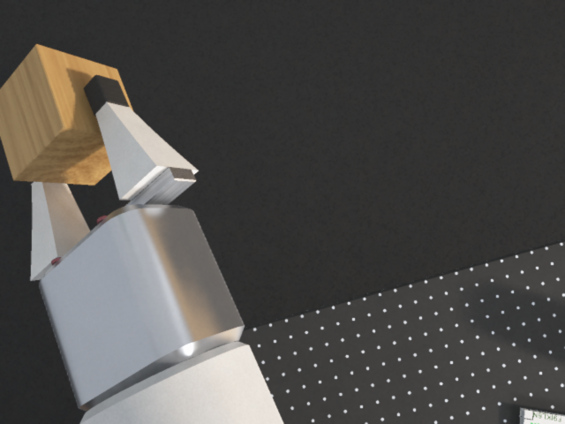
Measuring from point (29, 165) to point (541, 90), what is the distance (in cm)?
136.6

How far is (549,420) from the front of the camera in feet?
1.780

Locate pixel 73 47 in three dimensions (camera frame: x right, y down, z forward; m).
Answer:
(-0.563, -0.444, 1.286)

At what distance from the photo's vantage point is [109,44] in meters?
1.288

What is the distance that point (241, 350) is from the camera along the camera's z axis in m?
0.178

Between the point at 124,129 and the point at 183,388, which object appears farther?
the point at 124,129

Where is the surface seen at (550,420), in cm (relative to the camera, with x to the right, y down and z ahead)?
(30.5, 23.6, 54.3)

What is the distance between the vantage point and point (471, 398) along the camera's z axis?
0.557 m

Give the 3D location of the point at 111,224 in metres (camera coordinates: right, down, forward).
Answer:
(-0.062, 0.005, 0.173)

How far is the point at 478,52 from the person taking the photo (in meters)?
1.288

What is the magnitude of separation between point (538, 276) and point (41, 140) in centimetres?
57.3

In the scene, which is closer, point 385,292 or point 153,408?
point 153,408

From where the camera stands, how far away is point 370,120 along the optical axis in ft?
4.115

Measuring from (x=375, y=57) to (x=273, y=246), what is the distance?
1.892 feet

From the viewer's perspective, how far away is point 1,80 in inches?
49.98

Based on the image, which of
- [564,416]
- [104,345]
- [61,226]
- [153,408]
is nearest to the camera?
[153,408]

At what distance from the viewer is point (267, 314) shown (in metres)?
1.168

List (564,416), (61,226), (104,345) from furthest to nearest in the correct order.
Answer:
(564,416), (61,226), (104,345)

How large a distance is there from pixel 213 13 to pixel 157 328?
50.82 inches

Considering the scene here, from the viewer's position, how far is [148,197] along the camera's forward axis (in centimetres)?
18.5

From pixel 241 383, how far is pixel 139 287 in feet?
0.162

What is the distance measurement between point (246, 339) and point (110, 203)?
30.60 inches
